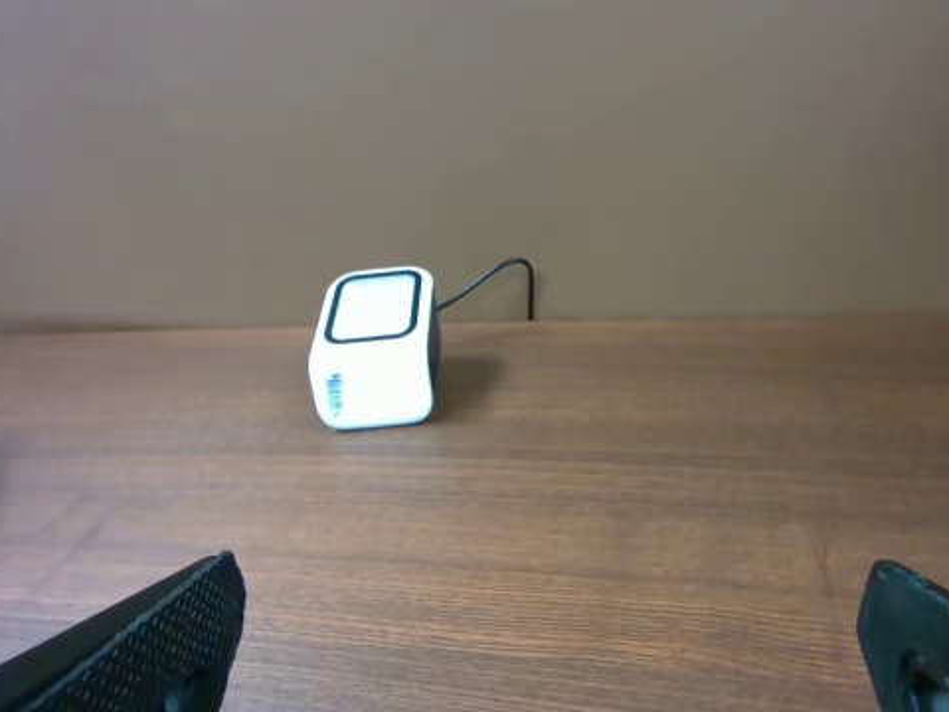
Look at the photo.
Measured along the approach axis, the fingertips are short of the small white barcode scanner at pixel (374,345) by 35.9 cm.
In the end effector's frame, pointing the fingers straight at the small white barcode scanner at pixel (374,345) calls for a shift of 13.3 cm left and 11.9 cm down.
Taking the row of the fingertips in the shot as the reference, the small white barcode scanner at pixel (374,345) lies above it.
